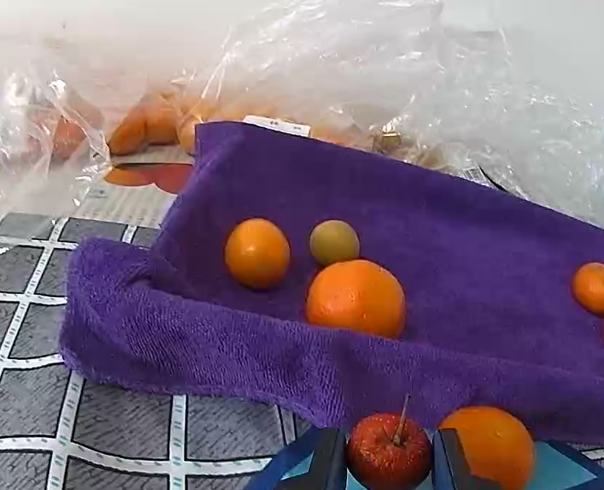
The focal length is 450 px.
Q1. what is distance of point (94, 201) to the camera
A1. 27.6 cm

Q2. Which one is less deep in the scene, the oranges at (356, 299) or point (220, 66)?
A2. the oranges at (356, 299)

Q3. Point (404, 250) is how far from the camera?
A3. 28.3 cm

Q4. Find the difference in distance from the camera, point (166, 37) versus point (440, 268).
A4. 13.0 cm

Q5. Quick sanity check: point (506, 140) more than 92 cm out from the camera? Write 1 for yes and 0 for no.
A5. 0

